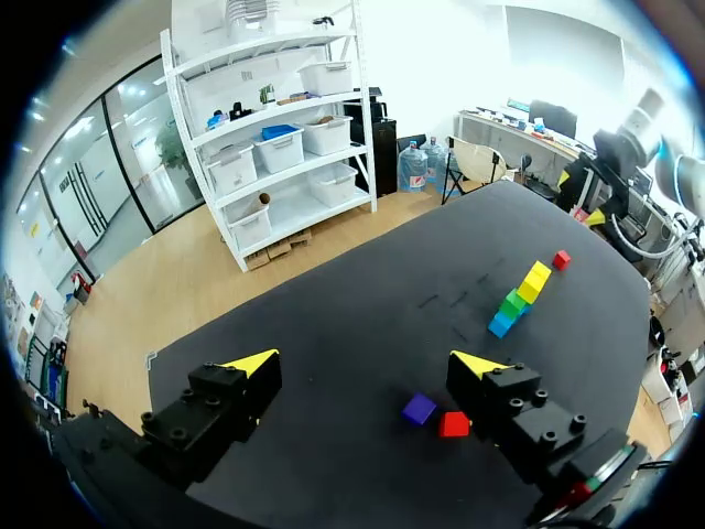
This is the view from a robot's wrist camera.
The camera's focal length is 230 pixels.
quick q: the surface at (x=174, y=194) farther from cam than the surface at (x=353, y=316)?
yes
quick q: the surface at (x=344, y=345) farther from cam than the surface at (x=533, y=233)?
no
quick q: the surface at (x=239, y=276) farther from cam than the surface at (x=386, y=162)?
no
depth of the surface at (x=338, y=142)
~1.37 m
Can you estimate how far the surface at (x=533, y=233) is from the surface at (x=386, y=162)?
~1.57 m
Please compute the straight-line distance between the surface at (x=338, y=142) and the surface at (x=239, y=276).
~1.14 m
